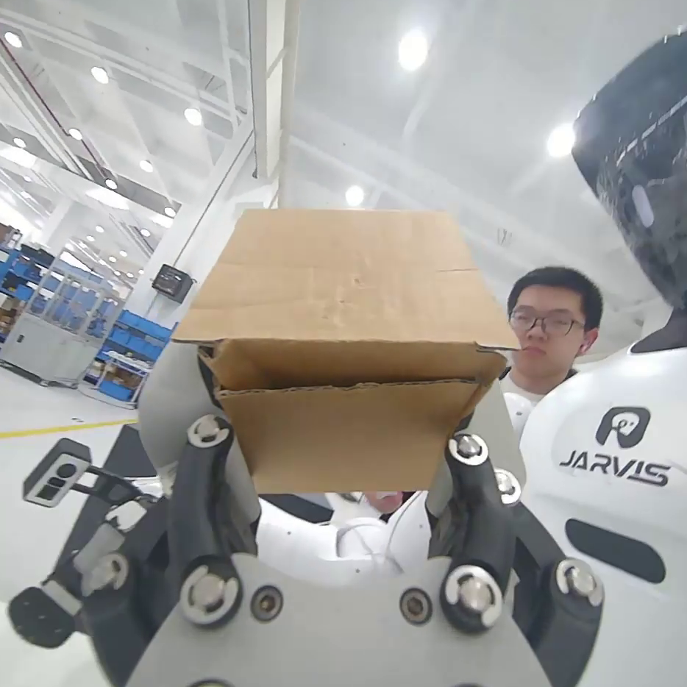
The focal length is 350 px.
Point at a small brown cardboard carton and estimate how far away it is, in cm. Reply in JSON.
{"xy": [351, 337], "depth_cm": 8.4}
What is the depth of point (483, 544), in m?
0.071
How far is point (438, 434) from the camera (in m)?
0.110
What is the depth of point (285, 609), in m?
0.057
